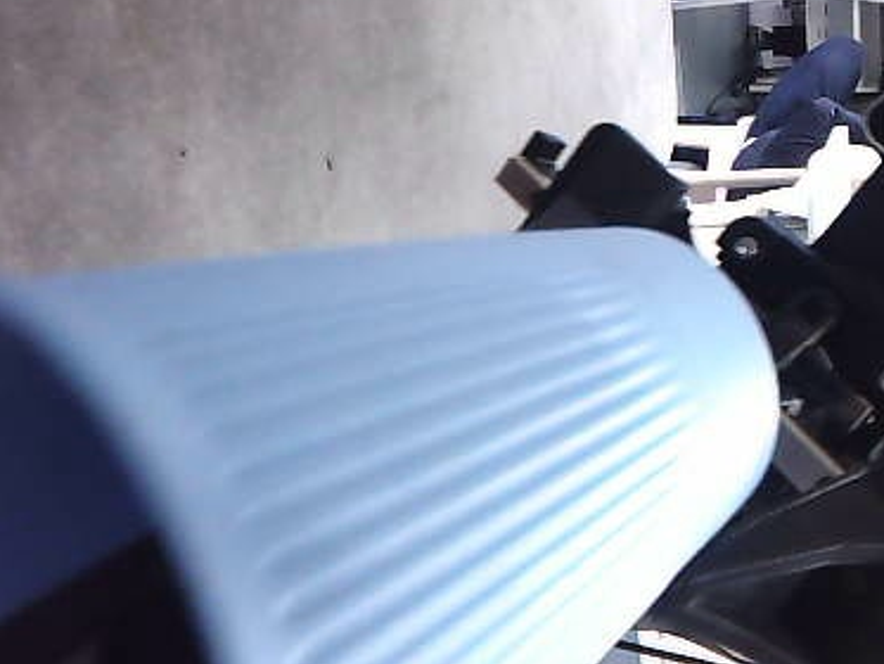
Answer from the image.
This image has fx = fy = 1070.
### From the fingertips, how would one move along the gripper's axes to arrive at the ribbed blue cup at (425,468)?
Left 0.015 m; up 0.019 m; back 0.019 m

